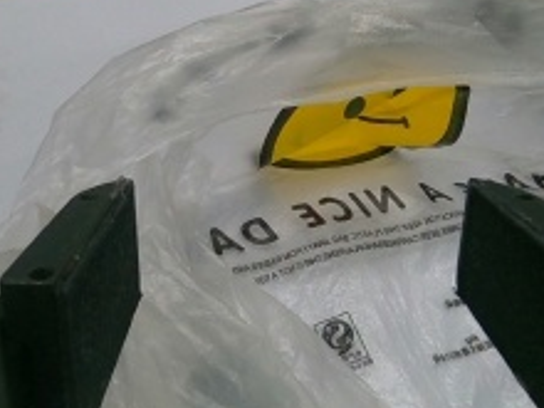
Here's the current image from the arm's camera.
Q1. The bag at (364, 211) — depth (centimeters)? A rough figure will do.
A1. approx. 25 cm

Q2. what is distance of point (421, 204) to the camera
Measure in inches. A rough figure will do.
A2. approx. 10 in

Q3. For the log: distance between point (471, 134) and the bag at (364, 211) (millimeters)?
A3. approx. 76 mm

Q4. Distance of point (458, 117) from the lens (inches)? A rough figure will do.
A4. approx. 10 in

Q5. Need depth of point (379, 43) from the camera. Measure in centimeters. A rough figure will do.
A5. approx. 20 cm

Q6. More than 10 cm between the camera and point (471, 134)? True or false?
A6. true

